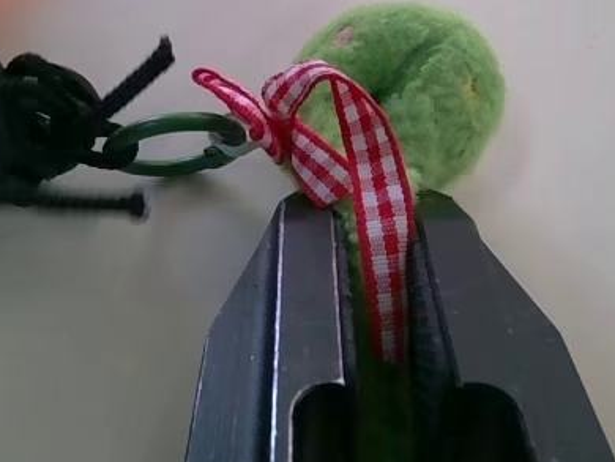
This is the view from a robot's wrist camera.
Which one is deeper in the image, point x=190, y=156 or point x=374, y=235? point x=190, y=156
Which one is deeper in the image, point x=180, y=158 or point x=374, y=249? point x=180, y=158
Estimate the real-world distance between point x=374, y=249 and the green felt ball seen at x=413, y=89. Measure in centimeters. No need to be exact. 3
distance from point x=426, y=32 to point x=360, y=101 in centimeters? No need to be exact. 2
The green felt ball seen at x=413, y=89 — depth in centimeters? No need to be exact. 9
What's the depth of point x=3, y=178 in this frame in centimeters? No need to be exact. 9
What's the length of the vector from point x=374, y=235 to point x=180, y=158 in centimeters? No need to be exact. 4
